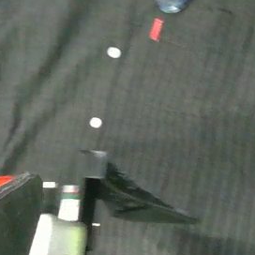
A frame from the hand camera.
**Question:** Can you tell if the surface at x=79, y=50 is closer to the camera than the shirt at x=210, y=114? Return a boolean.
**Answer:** False

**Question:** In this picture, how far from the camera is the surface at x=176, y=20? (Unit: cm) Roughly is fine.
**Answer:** ~45 cm.

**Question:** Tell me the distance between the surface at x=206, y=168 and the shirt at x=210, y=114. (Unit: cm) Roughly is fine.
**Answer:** ~5 cm.

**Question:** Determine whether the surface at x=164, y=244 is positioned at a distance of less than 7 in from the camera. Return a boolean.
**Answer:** False

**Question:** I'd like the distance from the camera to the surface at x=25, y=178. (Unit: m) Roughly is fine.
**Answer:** ~0.14 m.

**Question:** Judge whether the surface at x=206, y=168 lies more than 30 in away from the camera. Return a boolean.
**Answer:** False

